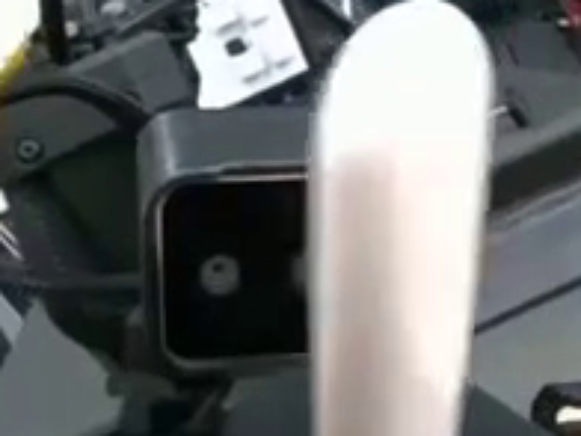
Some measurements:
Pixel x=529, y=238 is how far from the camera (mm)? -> The z-distance from the camera to pixel x=529, y=238 is 3440 millimeters.
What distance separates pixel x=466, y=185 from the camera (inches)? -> From where the picture was taken, pixel x=466, y=185 is about 2.7 inches away.
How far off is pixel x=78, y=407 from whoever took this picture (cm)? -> The estimated depth of pixel x=78, y=407 from the camera is 99.3 centimeters.
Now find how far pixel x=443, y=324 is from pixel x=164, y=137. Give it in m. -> Pixel x=164, y=137 and pixel x=443, y=324 sit about 0.140 meters from each other.
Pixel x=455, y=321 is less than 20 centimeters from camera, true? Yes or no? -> Yes.
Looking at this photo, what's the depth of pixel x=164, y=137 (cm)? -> The estimated depth of pixel x=164, y=137 from the camera is 20.5 centimeters.
